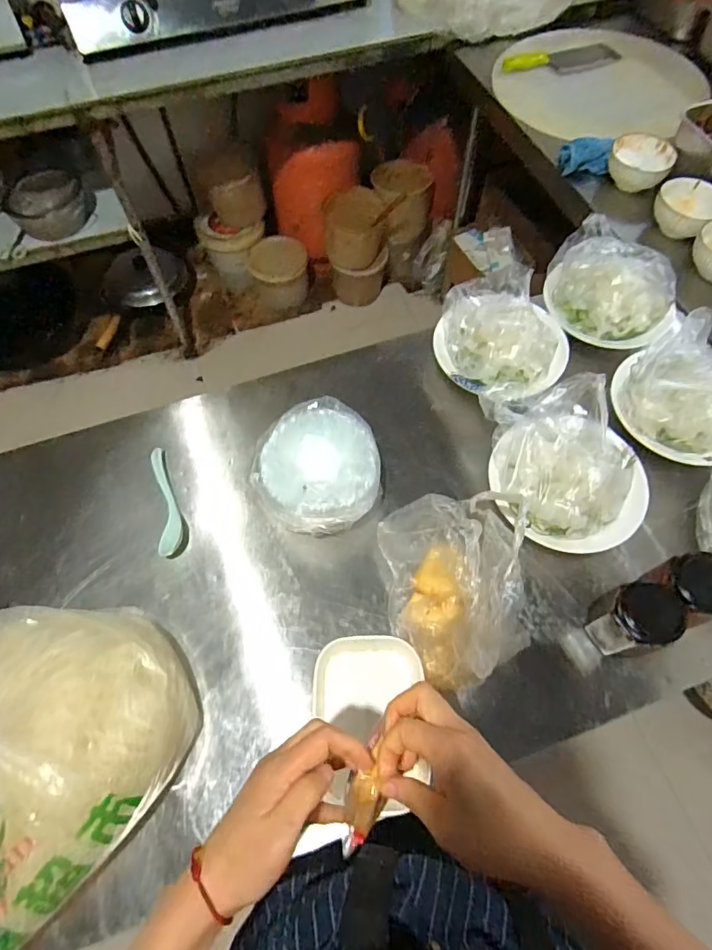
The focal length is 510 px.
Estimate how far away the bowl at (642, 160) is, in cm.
97.4
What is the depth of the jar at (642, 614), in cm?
56.4
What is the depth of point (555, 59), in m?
1.182
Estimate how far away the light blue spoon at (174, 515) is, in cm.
68.1
